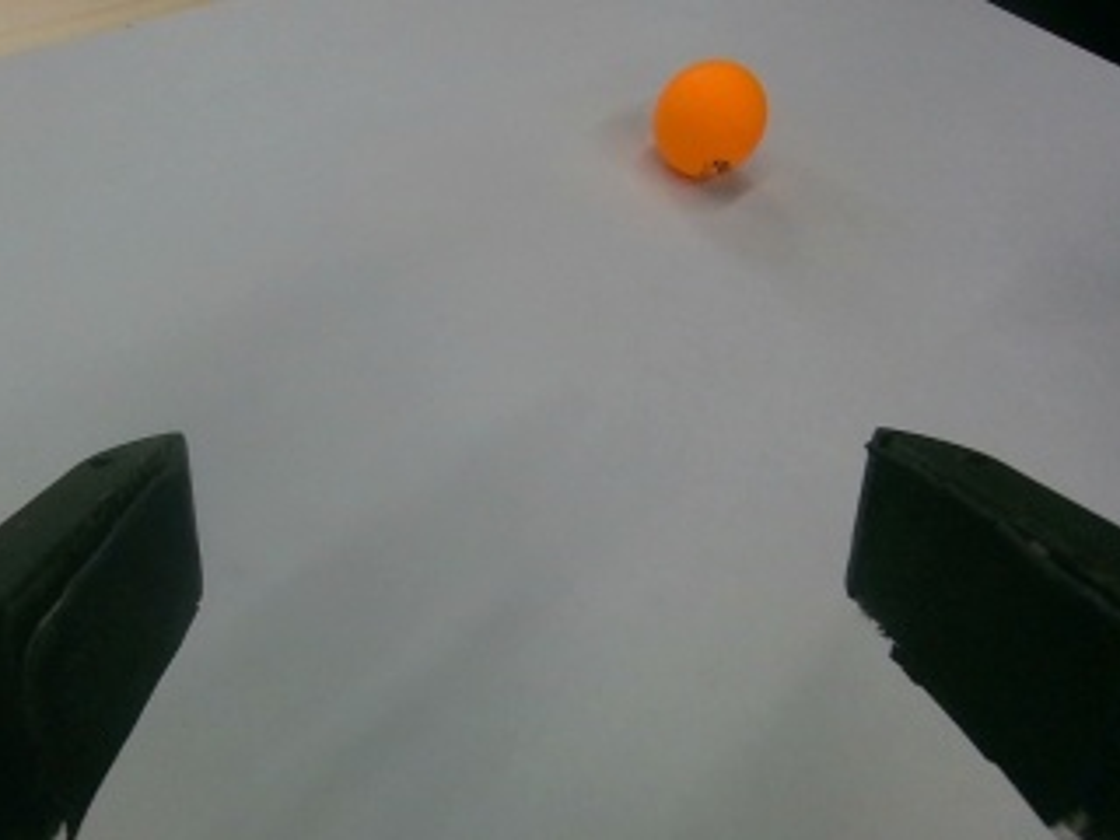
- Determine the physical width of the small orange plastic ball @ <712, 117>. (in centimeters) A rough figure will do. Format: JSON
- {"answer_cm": 4}
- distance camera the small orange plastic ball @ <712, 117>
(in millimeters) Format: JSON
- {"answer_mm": 264}
